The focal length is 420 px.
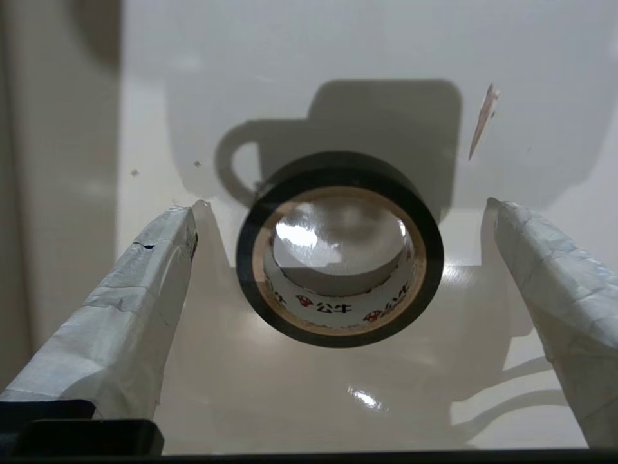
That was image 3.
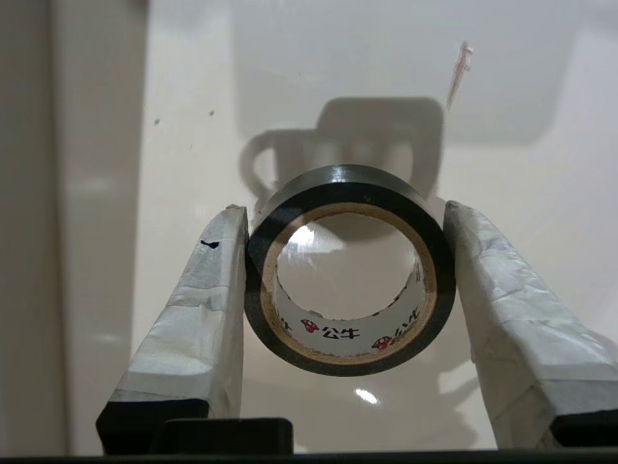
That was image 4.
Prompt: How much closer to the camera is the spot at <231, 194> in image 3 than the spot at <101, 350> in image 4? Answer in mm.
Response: 66 mm

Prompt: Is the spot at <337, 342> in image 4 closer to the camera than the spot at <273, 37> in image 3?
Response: No

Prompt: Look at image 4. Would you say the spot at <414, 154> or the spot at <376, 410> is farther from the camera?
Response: The spot at <376, 410>

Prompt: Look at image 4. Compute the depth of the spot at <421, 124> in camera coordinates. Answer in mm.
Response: 156 mm

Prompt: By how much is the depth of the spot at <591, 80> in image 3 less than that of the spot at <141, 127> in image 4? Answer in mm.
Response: 36 mm

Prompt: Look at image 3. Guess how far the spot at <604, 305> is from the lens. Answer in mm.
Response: 92 mm

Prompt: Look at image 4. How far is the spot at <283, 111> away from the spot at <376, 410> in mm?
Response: 163 mm

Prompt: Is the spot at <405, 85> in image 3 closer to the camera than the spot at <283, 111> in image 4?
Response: Yes

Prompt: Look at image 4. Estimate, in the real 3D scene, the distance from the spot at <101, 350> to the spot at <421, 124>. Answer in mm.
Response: 183 mm

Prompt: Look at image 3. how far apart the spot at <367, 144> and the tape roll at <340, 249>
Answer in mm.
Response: 37 mm

